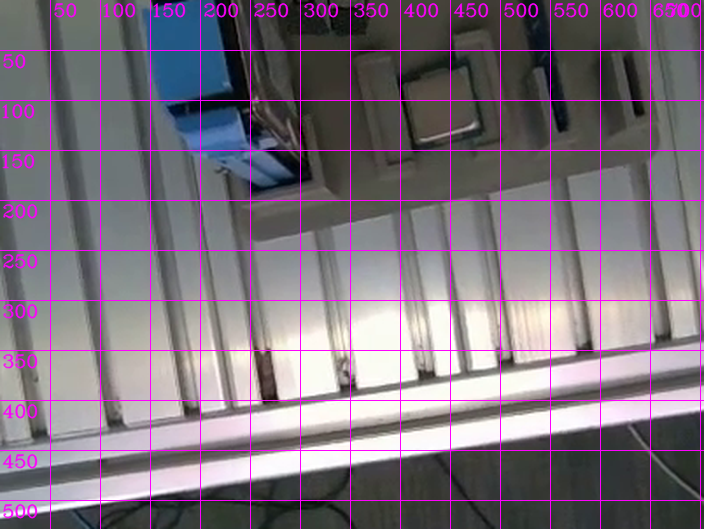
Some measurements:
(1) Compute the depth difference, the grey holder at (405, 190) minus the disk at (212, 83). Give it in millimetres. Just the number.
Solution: 147
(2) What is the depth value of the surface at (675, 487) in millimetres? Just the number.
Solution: 1172
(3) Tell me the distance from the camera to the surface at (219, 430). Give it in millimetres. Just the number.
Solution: 352
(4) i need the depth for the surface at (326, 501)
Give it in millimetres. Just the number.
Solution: 1198
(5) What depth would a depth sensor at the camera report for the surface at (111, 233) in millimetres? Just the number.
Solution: 354
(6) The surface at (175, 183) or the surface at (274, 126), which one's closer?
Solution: surface at (274, 126)
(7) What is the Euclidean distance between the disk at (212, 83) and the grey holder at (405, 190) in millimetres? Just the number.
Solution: 161
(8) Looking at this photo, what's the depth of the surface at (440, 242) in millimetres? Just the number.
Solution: 346
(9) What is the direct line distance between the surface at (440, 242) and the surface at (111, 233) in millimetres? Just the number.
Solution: 166
